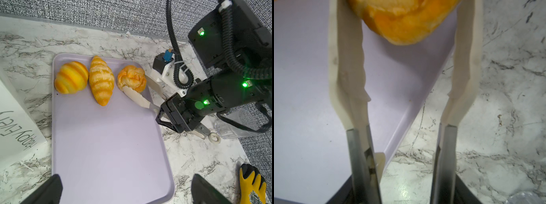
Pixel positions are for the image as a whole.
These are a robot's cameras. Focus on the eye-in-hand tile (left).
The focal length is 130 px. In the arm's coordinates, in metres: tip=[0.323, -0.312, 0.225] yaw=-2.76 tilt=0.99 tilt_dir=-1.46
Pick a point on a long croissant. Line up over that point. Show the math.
Long croissant: at (101, 80)
Where the gripper would land: (84, 180)
Offset right in the picture ~ 0.010 m
Offset up in the picture ~ 0.205 m
Picture right, in the arm's axes = (cos(yaw), sin(yaw)) = (cos(-2.76), sin(-2.76)) = (-0.928, -0.372)
Picture up, in the arm's axes = (-sin(yaw), cos(yaw)) = (0.372, -0.928)
Move = offset right * picture right + offset up * picture up = 0.010 * (-0.928, -0.372) + 0.205 * (0.372, -0.928) = (0.067, -0.194) m
Goal = tip + move = (0.323, -0.312) + (0.067, -0.194) = (0.390, -0.506) m
Length of the move = sqrt(0.067**2 + (-0.194)**2) = 0.205 m
Lined up before moving (within 0.02 m)? 0.205 >= 0.02, so no
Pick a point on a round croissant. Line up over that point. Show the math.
Round croissant: at (71, 77)
Where the gripper would land: (84, 180)
Offset right in the picture ~ -0.058 m
Offset up in the picture ~ 0.193 m
Picture right, in the arm's axes = (cos(yaw), sin(yaw)) = (cos(-2.76), sin(-2.76)) = (-0.928, -0.372)
Picture up, in the arm's axes = (-sin(yaw), cos(yaw)) = (0.372, -0.928)
Move = offset right * picture right + offset up * picture up = -0.058 * (-0.928, -0.372) + 0.193 * (0.372, -0.928) = (0.126, -0.158) m
Goal = tip + move = (0.323, -0.312) + (0.126, -0.158) = (0.449, -0.470) m
Length of the move = sqrt(0.126**2 + (-0.158)**2) = 0.202 m
Lined up before moving (within 0.02 m)? 0.202 >= 0.02, so no
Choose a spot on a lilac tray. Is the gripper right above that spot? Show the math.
Lilac tray: at (104, 148)
Where the gripper would land: (84, 180)
Offset right in the picture ~ 0.037 m
Offset up in the picture ~ 0.060 m
Picture right, in the arm's axes = (cos(yaw), sin(yaw)) = (cos(-2.76), sin(-2.76)) = (-0.928, -0.372)
Picture up, in the arm's axes = (-sin(yaw), cos(yaw)) = (0.372, -0.928)
Move = offset right * picture right + offset up * picture up = 0.037 * (-0.928, -0.372) + 0.060 * (0.372, -0.928) = (-0.012, -0.069) m
Goal = tip + move = (0.323, -0.312) + (-0.012, -0.069) = (0.311, -0.381) m
Length of the move = sqrt((-0.012)**2 + (-0.069)**2) = 0.070 m
Lined up (within 0.02 m)? 0.070 >= 0.02, so no
